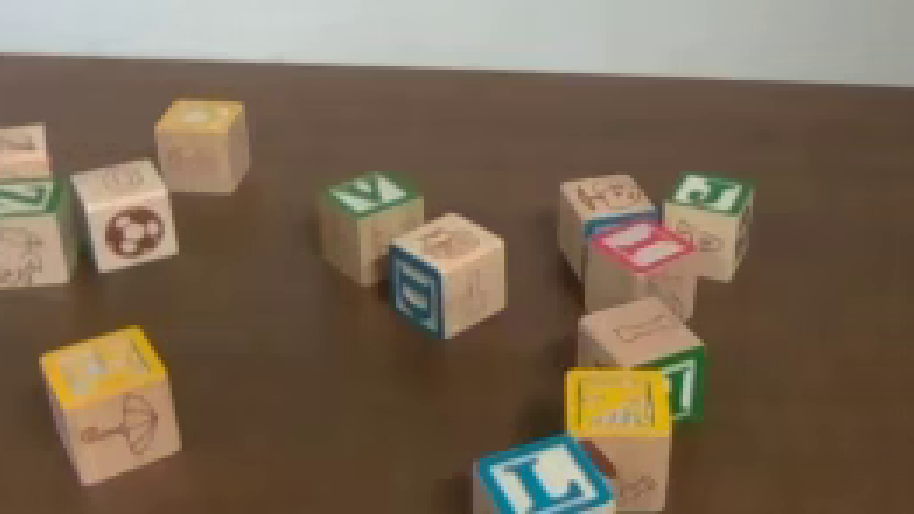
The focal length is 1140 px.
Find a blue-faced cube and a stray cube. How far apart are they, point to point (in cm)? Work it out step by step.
Blue-faced cube: at (446, 260), depth ≈ 39.9 cm
Stray cube: at (537, 487), depth ≈ 30.3 cm
Gap across the image ≈ 6.8 cm
Depth gap = 39.9 - 30.3 = 9.6 cm
Straight-line distance = √(gap across the image² + depth gap²) = √(6.8² + 9.6²) = 11.8 cm
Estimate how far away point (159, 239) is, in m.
0.442
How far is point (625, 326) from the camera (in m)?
0.369
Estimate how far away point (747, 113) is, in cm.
59.2
